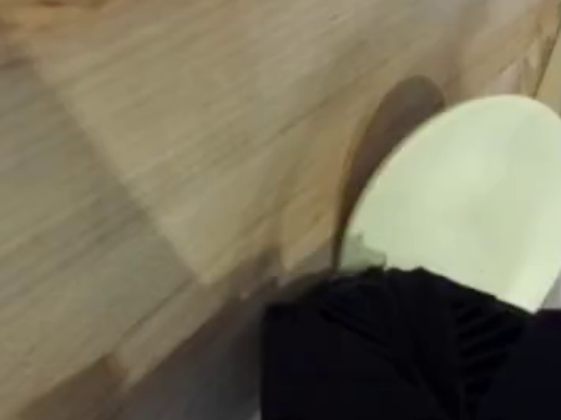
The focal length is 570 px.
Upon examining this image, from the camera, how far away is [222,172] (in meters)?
0.14

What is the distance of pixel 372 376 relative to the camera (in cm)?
13.8

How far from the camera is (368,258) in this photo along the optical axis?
7.63 inches

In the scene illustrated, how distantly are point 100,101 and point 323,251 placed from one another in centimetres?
9.4

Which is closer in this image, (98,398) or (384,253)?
(98,398)

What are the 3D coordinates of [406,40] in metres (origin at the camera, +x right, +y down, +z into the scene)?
(0.045, -0.060, 0.211)

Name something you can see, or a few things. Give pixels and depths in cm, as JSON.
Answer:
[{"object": "cream plate", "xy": [474, 185], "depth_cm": 20.4}]

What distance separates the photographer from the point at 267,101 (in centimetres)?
15.1

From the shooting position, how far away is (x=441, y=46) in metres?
0.24

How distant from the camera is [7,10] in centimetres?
9.1

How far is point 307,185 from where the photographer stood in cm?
17.4

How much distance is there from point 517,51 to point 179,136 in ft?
0.83

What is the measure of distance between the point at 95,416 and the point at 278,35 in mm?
102

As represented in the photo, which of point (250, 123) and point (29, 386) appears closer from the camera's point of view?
point (29, 386)

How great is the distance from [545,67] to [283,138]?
0.28 m

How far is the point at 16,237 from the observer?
3.88 inches

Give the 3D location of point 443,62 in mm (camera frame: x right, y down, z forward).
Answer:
(66, -60, 242)

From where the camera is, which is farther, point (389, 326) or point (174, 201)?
point (389, 326)
